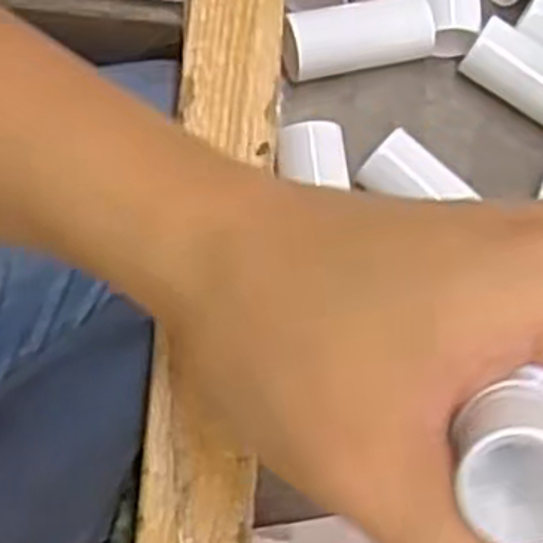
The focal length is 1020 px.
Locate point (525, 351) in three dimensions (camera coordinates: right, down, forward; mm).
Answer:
(48, 15, 192)

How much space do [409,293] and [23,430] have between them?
45.4 centimetres

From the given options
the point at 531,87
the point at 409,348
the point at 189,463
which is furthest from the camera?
the point at 531,87

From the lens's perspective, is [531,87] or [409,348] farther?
[531,87]

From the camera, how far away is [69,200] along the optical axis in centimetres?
21.9

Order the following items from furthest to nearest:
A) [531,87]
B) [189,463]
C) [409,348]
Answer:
[531,87], [189,463], [409,348]

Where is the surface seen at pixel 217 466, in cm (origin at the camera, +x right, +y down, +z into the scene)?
(-1.3, 4.9, 26.4)

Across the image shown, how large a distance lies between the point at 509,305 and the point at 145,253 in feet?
0.247

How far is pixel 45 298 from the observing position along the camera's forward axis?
47.1cm

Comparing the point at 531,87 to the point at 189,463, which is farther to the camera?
the point at 531,87

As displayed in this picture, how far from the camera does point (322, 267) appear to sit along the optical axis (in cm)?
20.0

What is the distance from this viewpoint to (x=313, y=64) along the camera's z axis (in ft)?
1.017

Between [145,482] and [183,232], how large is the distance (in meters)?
0.079

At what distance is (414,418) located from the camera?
0.601ft

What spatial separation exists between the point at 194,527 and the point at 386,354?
0.096 m

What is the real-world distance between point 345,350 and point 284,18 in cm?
14.2

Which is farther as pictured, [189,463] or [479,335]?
[189,463]

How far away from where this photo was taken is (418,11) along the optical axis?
0.310 m

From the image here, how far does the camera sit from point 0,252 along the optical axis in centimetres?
44.9

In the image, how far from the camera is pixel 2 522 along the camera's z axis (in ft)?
2.100

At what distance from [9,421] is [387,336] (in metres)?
0.457

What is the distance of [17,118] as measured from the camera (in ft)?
0.744

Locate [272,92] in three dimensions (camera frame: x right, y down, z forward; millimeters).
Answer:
(0, -52, 293)
